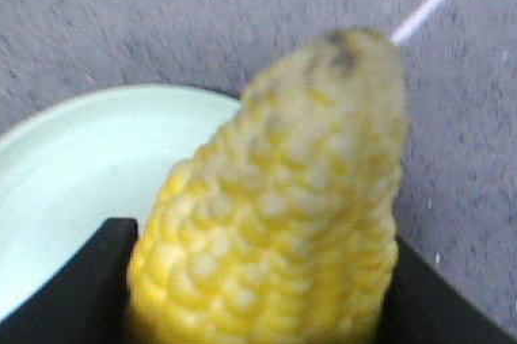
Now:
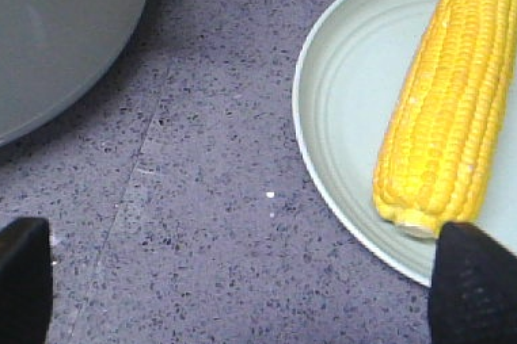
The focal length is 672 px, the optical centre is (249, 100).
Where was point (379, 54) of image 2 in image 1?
[30, 228]
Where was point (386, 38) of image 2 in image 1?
[36, 202]
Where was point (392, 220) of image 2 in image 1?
out of view
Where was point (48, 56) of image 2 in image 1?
out of view
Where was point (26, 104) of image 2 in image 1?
out of view
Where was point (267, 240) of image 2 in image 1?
out of view
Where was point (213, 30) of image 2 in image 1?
out of view
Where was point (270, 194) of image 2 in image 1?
out of view
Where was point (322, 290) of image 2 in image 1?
out of view
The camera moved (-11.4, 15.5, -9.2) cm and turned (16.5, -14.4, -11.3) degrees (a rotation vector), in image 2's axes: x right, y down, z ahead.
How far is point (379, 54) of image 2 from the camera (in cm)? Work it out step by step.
In image 1: (30, 228)
Lens distortion: small
Without the rotation = (30, 228) rotated by (-16.5, 14.4, 11.3) degrees = (154, 400)
Shift in y = 400 - 54 = 346 px
Pixels from centre = 400 - 100 = 300 px
Depth = (focal length * move down - pixels from centre * move ahead) / shift = (672 * 15.5 - 300 * (-9.2)) / 346 = (10416 - (-2760)) / 346 = 13176 / 346 = 38.1 cm
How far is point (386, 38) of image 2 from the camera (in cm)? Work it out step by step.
In image 1: (36, 202)
Lens distortion: small
Without the rotation = (36, 202) rotated by (-16.5, 14.4, 11.3) degrees = (166, 373)
Shift in y = 373 - 38 = 335 px
Pixels from centre = 373 - 100 = 273 px
Depth = (focal length * move down - pixels from centre * move ahead) / shift = (672 * 15.5 - 273 * (-9.2)) / 335 = (10416 - (-2511.6)) / 335 = 12927.6 / 335 = 38.6 cm
